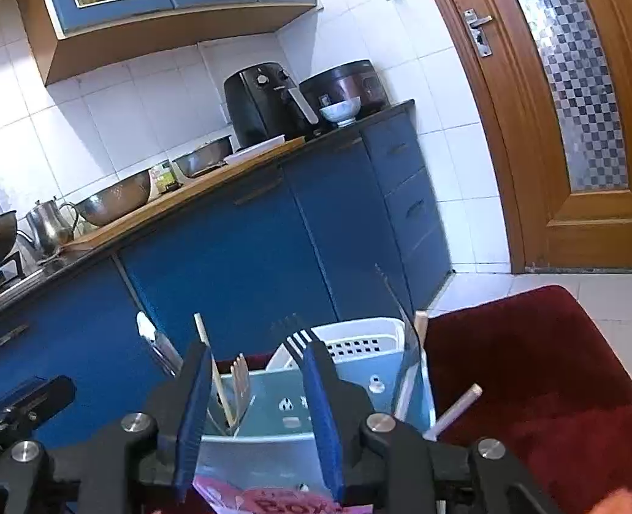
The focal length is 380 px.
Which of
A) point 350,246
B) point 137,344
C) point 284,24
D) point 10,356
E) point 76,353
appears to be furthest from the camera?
point 284,24

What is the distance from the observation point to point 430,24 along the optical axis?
1.195 meters

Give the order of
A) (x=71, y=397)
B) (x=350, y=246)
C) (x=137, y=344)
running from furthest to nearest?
(x=350, y=246) → (x=137, y=344) → (x=71, y=397)

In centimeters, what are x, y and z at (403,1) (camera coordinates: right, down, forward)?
(38.2, -98.5, 120.2)

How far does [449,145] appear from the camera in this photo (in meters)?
1.423

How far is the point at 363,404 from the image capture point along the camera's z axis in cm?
9.4

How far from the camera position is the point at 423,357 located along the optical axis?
0.698 feet

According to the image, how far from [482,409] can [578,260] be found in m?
1.325

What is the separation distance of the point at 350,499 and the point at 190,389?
51mm

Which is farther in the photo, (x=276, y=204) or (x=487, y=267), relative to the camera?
(x=487, y=267)

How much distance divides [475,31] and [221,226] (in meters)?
1.141

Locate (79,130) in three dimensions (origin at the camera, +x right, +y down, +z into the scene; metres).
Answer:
(-0.748, -0.418, 0.990)

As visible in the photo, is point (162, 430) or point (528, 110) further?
point (528, 110)

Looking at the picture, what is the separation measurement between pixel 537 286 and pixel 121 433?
1596 millimetres

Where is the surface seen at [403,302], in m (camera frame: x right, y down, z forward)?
(0.324, 0.166, 1.361)

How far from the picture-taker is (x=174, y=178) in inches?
46.18

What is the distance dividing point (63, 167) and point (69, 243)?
334 millimetres

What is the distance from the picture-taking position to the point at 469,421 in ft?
1.015

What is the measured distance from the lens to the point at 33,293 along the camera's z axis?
508 millimetres

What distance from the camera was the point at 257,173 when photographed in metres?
0.872

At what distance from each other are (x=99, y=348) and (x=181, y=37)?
113.5cm

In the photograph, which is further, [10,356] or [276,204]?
[276,204]

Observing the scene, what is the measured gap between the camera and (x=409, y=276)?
4.555 ft
